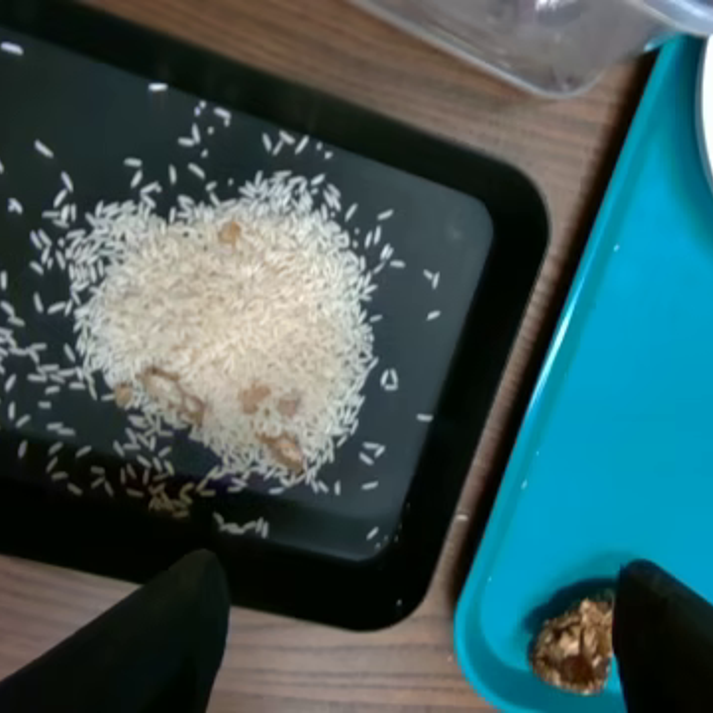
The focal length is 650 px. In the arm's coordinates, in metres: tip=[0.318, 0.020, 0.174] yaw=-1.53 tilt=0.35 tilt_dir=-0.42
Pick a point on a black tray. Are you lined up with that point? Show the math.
Black tray: at (331, 575)
Where the gripper would land: (353, 380)
Offset right in the image ≈ -0.010 m
Offset up in the image ≈ -0.084 m
Image right, in the arm's axes = (cos(yaw), sin(yaw)) = (cos(-1.53), sin(-1.53)) = (0.041, -0.999)
Image up, in the arm's axes = (-sin(yaw), cos(yaw)) = (0.999, 0.041)
Move = offset right × image right + offset up × image up = -0.010 × (0.041, -0.999) + (-0.084) × (0.999, 0.041) = (-0.084, 0.007) m
New position = tip + move = (0.318, 0.020) + (-0.084, 0.007) = (0.234, 0.027) m
Length of the move = √((-0.084)² + 0.007²) = 0.084 m
Lined up (within 0.02 m)? 0.084 ≥ 0.02, so no
